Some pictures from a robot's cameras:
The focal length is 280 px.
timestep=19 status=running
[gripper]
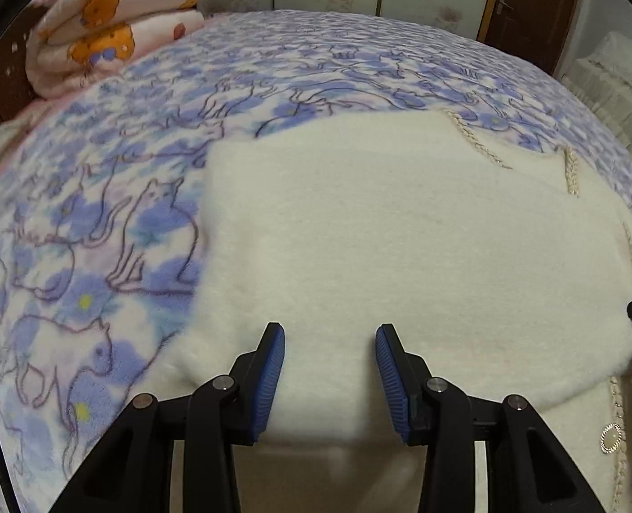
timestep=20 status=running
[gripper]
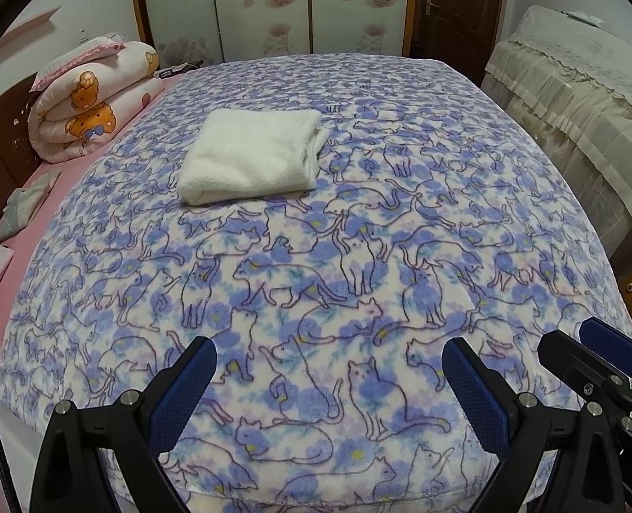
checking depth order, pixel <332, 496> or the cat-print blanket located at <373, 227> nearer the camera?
Pixel <332, 496> sits closer.
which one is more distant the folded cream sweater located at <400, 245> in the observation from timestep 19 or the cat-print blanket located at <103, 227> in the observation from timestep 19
I'd go with the cat-print blanket.
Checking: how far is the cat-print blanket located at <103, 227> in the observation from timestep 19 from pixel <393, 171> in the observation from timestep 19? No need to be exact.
About 21cm, straight-line.
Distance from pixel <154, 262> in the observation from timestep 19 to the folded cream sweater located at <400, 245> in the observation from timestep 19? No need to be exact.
Roughly 15cm in a straight line.
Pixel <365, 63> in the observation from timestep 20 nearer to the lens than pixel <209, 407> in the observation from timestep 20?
No
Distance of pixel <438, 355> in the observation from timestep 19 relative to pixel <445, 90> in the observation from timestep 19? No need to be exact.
approx 36cm
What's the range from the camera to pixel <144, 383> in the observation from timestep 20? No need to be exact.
Its depth is about 29cm.
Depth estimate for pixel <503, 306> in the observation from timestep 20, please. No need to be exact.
The camera is 35cm from pixel <503, 306> in the observation from timestep 20.
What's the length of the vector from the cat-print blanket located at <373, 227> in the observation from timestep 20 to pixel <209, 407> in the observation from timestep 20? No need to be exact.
It's about 36cm.
